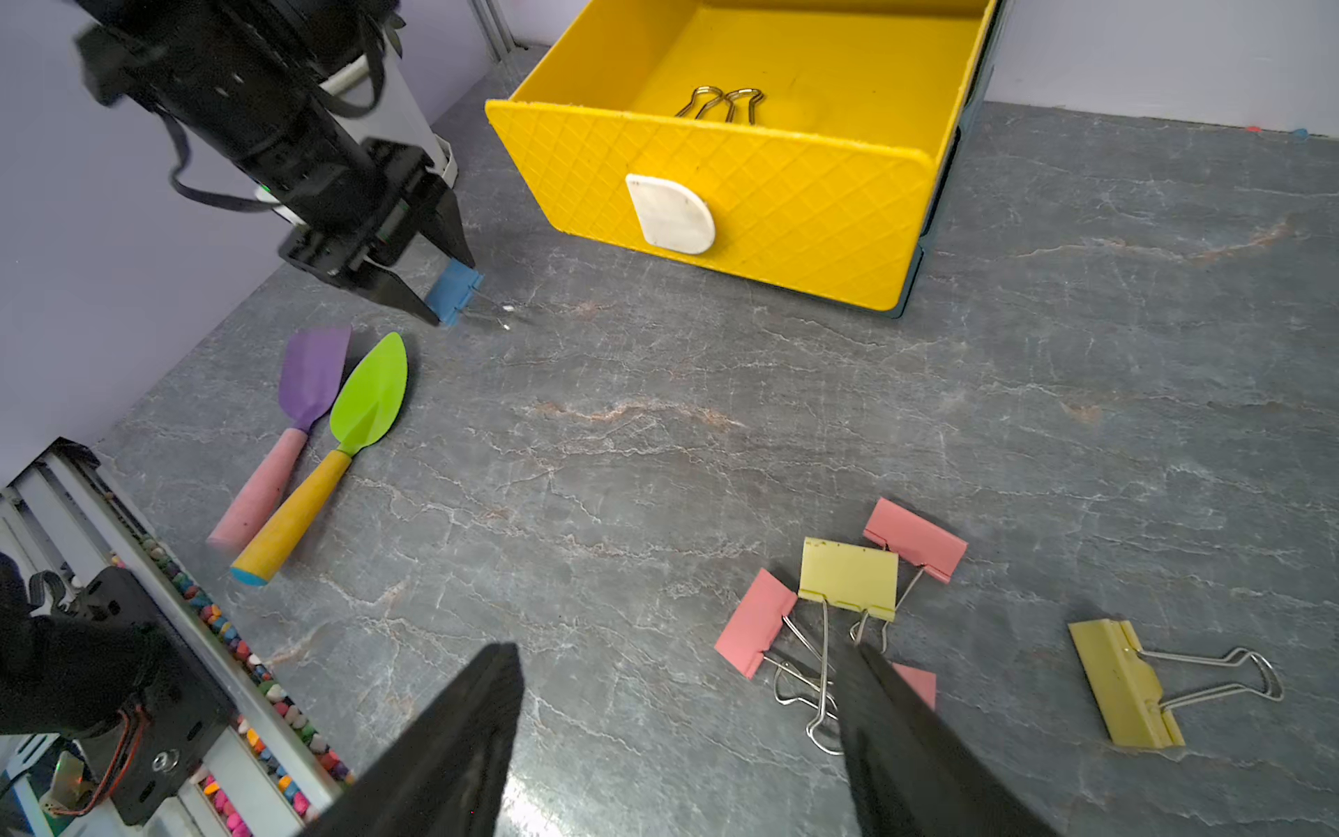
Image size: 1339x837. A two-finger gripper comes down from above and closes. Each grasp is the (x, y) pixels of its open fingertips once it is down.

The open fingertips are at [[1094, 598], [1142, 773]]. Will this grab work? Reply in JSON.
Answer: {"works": true}

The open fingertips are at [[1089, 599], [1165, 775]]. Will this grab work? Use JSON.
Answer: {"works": true}

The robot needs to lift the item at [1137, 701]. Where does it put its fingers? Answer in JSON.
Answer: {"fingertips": [[1091, 601], [1156, 772]]}

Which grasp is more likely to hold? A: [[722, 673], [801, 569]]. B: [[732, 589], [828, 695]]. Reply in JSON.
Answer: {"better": "B", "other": "blocked"}

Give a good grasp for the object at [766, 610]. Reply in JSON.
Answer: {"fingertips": [[743, 556], [785, 693]]}

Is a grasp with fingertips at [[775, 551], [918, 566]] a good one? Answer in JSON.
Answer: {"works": true}

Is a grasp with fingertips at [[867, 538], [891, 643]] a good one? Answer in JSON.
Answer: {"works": true}

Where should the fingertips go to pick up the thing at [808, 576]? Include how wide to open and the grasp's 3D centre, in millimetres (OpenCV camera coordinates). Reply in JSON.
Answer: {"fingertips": [[783, 548], [902, 641]], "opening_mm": 77, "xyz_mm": [97, 101, 275]}

